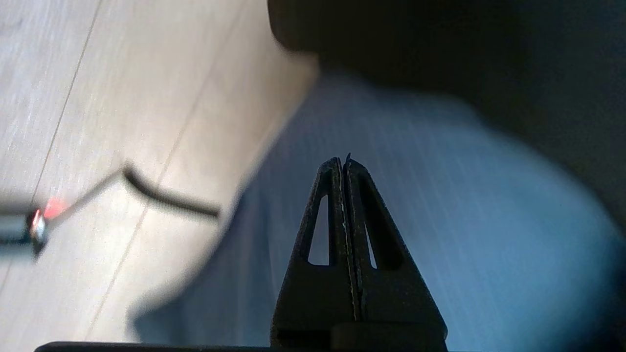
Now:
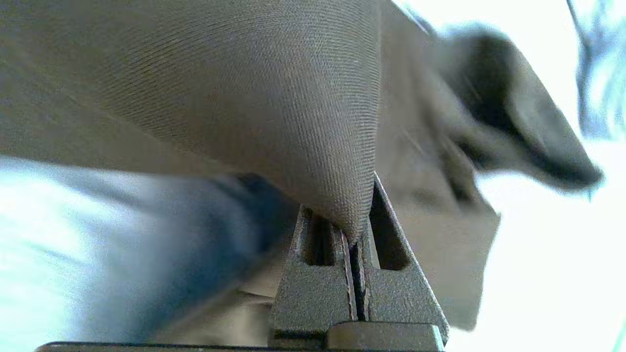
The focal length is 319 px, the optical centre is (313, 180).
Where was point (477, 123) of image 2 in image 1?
out of view
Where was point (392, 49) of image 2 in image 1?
out of view
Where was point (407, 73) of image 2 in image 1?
out of view
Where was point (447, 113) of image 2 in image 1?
out of view
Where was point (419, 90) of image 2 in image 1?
out of view
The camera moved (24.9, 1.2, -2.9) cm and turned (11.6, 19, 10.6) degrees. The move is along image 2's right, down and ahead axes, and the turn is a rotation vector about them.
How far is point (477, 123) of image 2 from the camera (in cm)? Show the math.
In image 1: out of view, so can't triangulate
Depth by eye: about 34.0 cm
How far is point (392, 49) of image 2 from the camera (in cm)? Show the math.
In image 1: out of view, so can't triangulate
Depth by eye: about 30.8 cm
